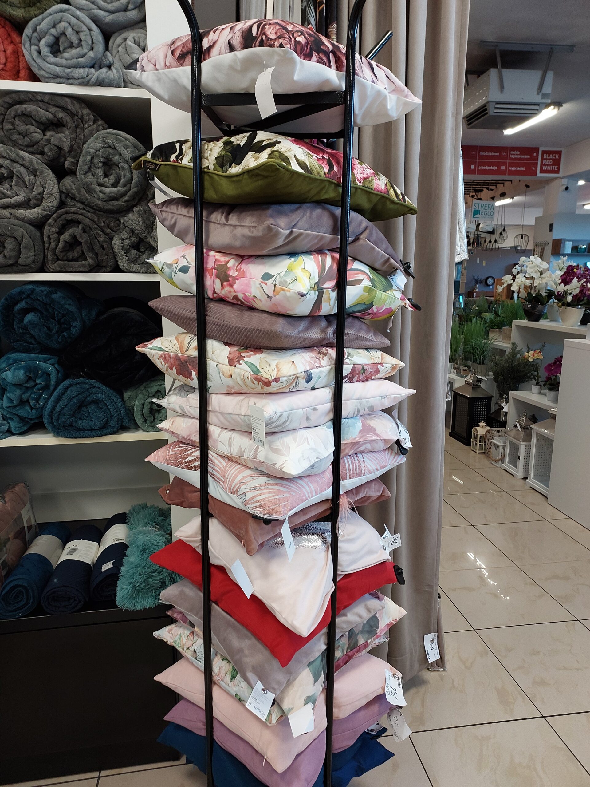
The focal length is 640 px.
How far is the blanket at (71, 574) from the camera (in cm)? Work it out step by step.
Opposite edges: (94, 525), (52, 614)
True size: about 28.5 cm
Apparent size = sqrt((94 - 52)^2 + (614 - 525)^2) = 98 px
Distance = focal length * true size / apparent size = 640 * 28.5 / 98 = 186.1 cm
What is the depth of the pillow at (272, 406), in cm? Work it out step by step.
Opposite edges: (156, 403), (410, 395)
True size: about 56.5 cm
Apparent size = sqrt((410 - 156)^2 + (403 - 395)^2) = 254 px
Distance = focal length * true size / apparent size = 640 * 56.5 / 254 = 142.4 cm
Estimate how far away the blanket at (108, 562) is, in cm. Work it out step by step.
Opposite edges: (121, 512), (100, 601)
True size: about 26.6 cm
Apparent size = sqrt((121 - 100)^2 + (601 - 512)^2) = 91 px
Distance = focal length * true size / apparent size = 640 * 26.6 / 91 = 187.1 cm
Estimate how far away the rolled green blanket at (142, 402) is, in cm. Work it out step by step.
Opposite edges: (155, 376), (155, 431)
True size: about 15.1 cm
Apparent size = 431 - 376 = 55 px
Distance = focal length * true size / apparent size = 640 * 15.1 / 55 = 175.7 cm
